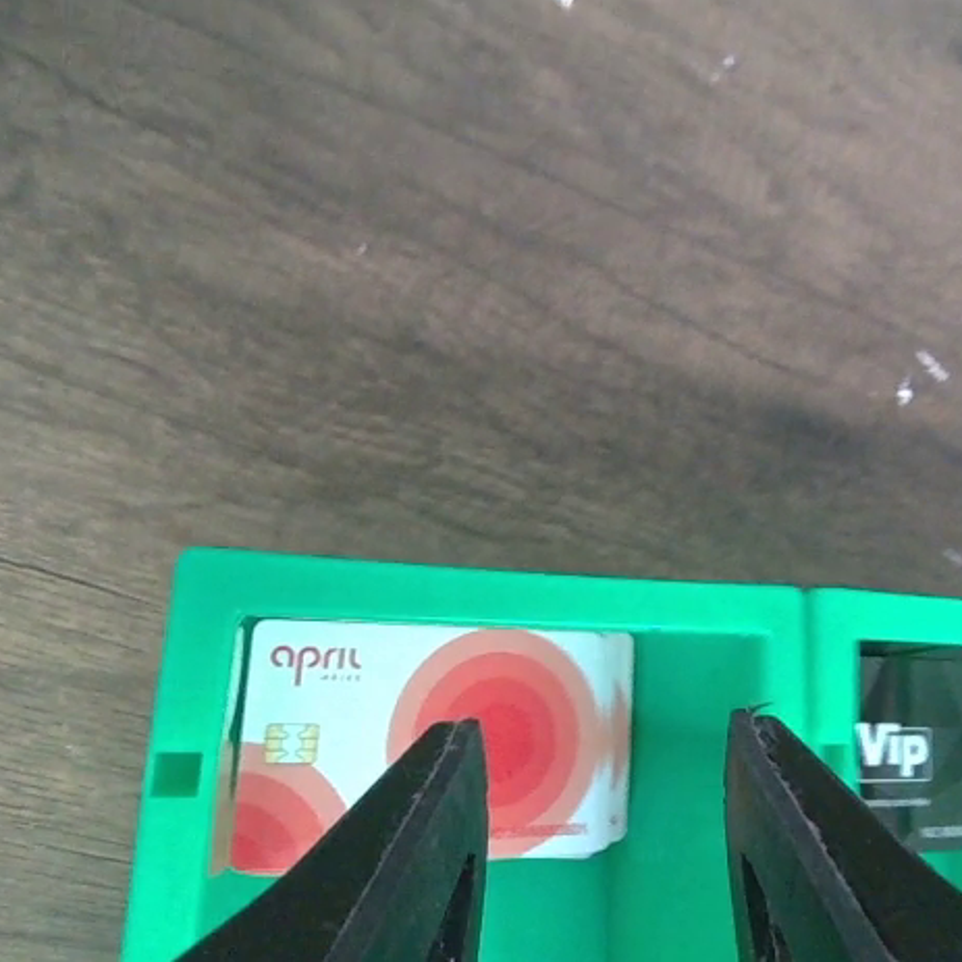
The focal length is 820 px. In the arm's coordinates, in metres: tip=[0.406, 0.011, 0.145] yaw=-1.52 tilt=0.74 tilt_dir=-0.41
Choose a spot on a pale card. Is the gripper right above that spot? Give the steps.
Pale card: pixel (345, 717)
Spot straight below the gripper: (435, 707)
Offset right in the image ~ -0.021 m
Offset up in the image ~ -0.001 m
Image right, in the arm's axes = (cos(yaw), sin(yaw)) = (cos(-1.52), sin(-1.52)) = (0.051, -0.999)
Image up, in the arm's axes = (-sin(yaw), cos(yaw)) = (0.999, 0.051)
Move = offset right * image right + offset up * image up = -0.021 * (0.051, -0.999) + (-0.001) * (0.999, 0.051) = (-0.002, 0.021) m
Target = tip + move = (0.406, 0.011) + (-0.002, 0.021) = (0.404, 0.032) m
Length of the move = sqrt((-0.002)**2 + 0.021**2) = 0.021 m
Lined up (within 0.02 m)? 0.021 >= 0.02, so no
